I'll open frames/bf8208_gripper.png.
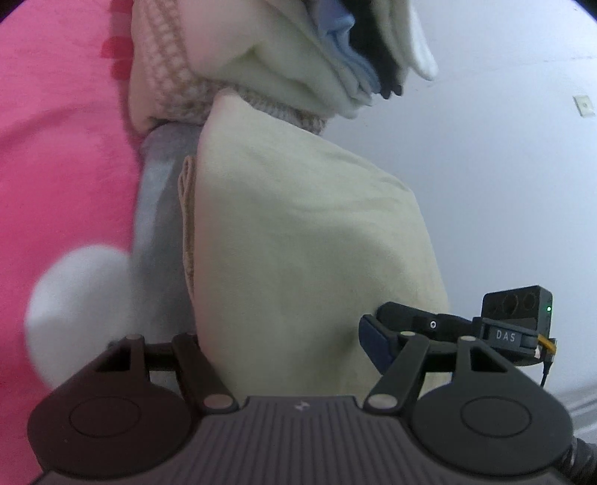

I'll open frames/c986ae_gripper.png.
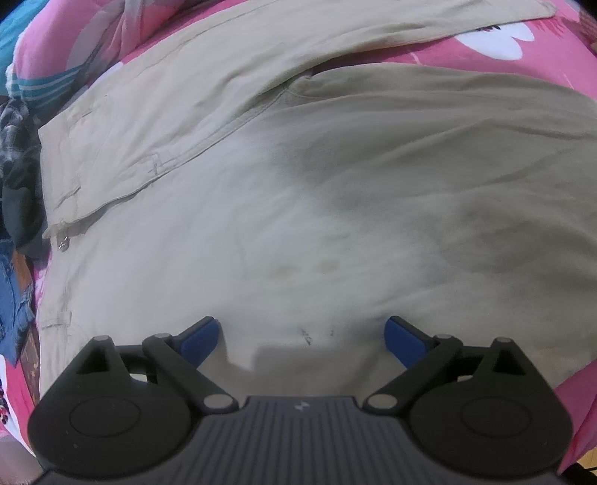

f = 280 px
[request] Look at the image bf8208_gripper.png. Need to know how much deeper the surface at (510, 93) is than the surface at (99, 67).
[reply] 49.0 centimeters.
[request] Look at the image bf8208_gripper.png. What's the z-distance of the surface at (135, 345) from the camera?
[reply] 8.4 centimeters.
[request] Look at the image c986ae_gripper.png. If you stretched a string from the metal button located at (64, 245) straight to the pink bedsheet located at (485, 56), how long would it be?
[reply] 45.6 centimeters.
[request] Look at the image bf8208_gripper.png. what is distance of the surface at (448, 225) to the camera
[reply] 84.3 centimeters.
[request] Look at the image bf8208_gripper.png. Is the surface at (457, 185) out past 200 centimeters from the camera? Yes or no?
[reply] No.
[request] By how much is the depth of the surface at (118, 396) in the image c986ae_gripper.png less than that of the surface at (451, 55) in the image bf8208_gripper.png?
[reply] 70.5 centimeters.
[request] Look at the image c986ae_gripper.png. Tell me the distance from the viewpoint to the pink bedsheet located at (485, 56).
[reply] 17.3 centimeters.
